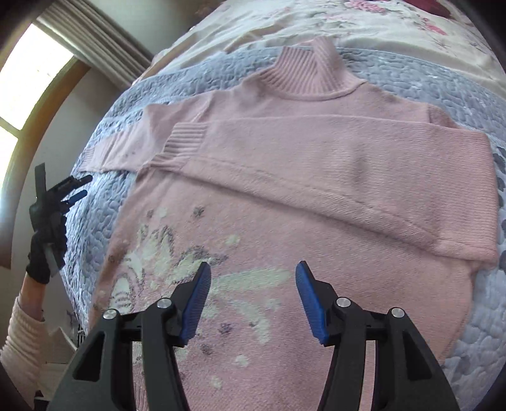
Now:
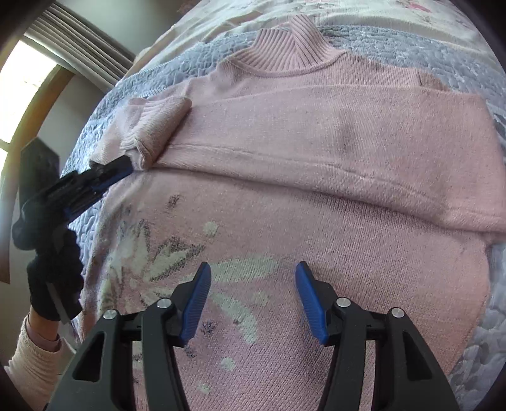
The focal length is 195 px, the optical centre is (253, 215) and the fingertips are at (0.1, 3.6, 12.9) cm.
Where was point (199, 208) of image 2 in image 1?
[223, 221]
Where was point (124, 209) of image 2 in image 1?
[145, 213]
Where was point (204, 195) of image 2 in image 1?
[228, 210]
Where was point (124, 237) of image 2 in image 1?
[145, 240]
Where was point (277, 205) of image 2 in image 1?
[294, 225]
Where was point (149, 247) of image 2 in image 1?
[173, 253]
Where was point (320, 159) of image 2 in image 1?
[335, 189]
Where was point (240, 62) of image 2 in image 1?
[264, 81]
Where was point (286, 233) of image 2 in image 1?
[300, 250]
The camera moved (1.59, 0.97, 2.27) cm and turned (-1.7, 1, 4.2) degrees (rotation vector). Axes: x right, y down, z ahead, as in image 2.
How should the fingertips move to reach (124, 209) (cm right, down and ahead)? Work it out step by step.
In image 1: (145, 213)
Lens distortion: too large to triangulate
Depth ≈ 21.6 cm
Right of the camera ≈ -17.0 cm
Down from the camera ≈ -0.8 cm
From the fingertips = (right, down, depth) − fingertips = (-17.0, -0.8, 21.6) − (0.1, 3.6, 12.9) = (-17.1, -4.4, 8.7) cm
Would closing now pinch that exact spot? no
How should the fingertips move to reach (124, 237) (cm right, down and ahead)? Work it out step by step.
In image 1: (145, 240)
Lens distortion: too large to triangulate
Depth ≈ 19.8 cm
Right of the camera ≈ -15.7 cm
Down from the camera ≈ 2.7 cm
From the fingertips = (right, down, depth) − fingertips = (-15.7, 2.7, 19.8) − (0.1, 3.6, 12.9) = (-15.8, -0.9, 6.9) cm
Would closing now pinch that exact spot? no
